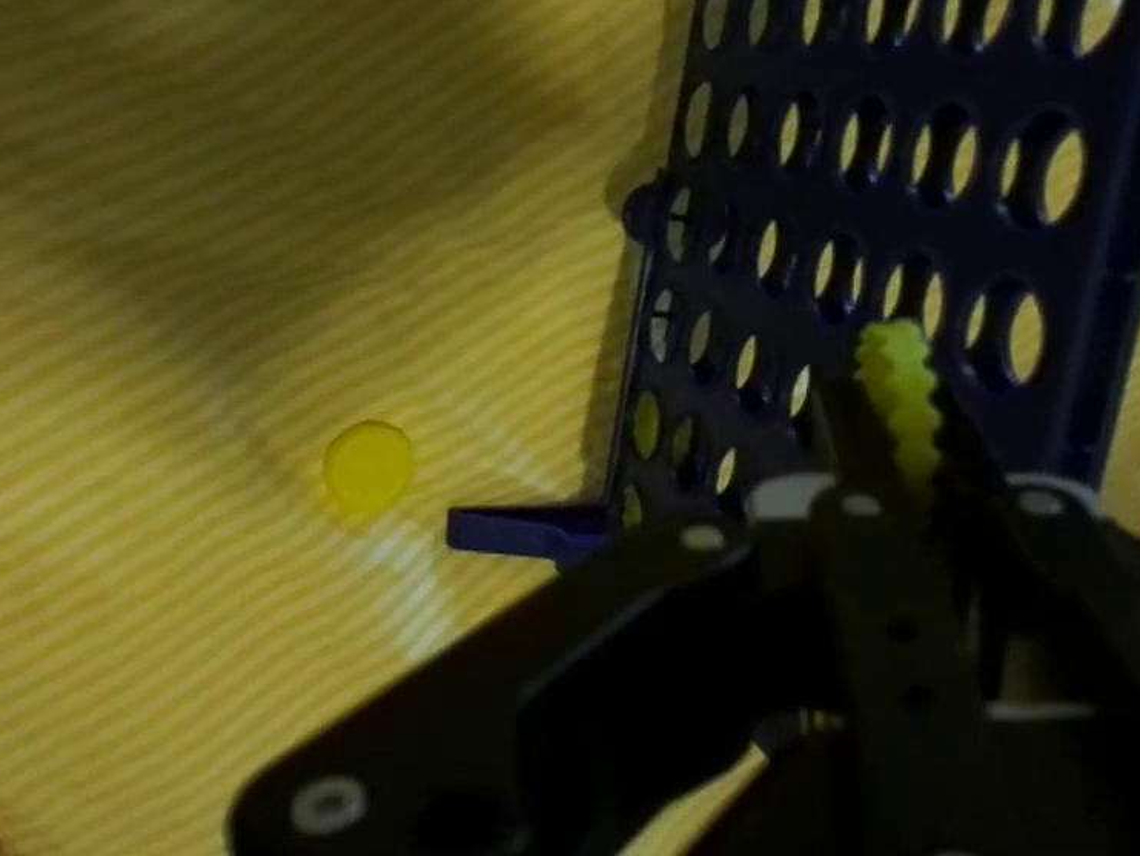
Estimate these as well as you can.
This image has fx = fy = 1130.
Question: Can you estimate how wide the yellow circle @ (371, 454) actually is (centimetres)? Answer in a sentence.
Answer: The yellow circle @ (371, 454) has a width of 3.1 cm.

